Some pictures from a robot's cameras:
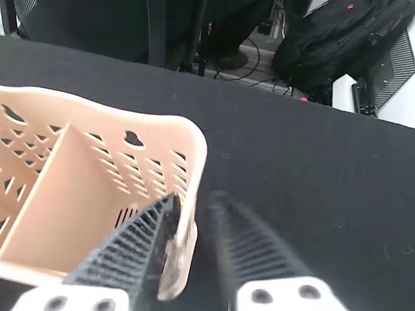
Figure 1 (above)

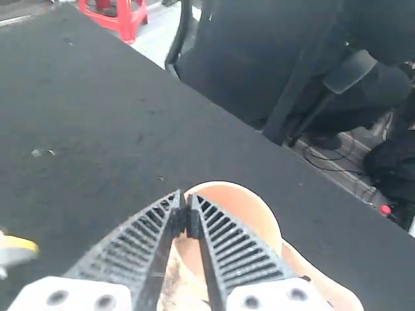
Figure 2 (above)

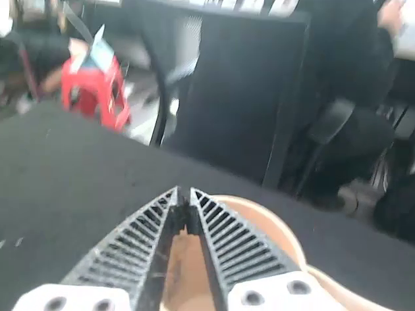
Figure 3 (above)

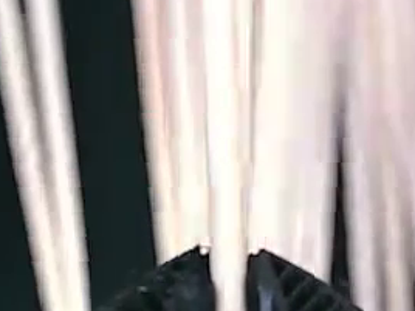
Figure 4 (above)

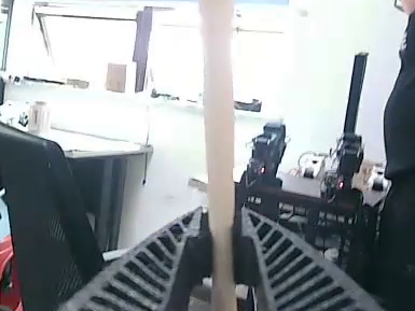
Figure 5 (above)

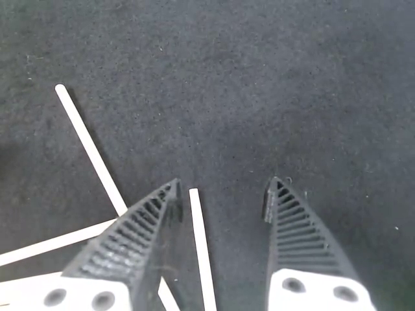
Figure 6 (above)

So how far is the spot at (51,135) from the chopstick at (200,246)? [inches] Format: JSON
{"value_in": 4.6}
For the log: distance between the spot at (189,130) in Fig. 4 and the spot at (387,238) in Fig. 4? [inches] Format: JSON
{"value_in": 2.8}
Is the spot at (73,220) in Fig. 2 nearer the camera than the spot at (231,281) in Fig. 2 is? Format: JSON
{"value": false}
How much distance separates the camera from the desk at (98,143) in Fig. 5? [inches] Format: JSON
{"value_in": 76.8}
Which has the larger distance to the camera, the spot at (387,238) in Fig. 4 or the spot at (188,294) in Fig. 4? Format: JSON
{"value": "spot at (387,238) in Fig. 4"}
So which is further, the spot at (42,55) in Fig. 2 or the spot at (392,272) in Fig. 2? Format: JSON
{"value": "spot at (42,55) in Fig. 2"}
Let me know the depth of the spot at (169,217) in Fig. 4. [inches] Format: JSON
{"value_in": 8.0}
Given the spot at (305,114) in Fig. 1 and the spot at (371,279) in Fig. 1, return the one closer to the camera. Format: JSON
{"value": "spot at (371,279) in Fig. 1"}
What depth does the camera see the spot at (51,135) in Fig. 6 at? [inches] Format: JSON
{"value_in": 7.4}
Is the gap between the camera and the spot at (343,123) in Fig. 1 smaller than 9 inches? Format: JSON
{"value": false}
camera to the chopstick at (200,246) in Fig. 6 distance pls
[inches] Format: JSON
{"value_in": 6.2}
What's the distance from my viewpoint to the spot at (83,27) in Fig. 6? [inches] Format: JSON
{"value_in": 7.9}
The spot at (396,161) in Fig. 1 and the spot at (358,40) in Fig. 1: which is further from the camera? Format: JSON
{"value": "spot at (358,40) in Fig. 1"}
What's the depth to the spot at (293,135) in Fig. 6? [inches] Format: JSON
{"value_in": 6.5}
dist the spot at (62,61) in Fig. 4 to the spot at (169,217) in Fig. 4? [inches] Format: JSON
{"value_in": 2.1}
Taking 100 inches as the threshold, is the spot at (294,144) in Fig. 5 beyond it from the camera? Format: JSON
{"value": false}
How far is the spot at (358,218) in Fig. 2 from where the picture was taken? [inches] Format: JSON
{"value_in": 16.2}
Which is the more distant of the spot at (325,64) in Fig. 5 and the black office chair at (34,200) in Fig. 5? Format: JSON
{"value": "spot at (325,64) in Fig. 5"}
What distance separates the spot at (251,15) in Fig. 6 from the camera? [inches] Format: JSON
{"value_in": 7.2}
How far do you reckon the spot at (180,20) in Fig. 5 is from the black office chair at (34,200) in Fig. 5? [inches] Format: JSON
{"value_in": 62.5}
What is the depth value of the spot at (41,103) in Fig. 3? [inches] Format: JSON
{"value_in": 25.2}
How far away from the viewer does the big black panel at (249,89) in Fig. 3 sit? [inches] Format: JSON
{"value_in": 22.0}
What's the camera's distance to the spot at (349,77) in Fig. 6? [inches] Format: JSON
{"value_in": 6.5}
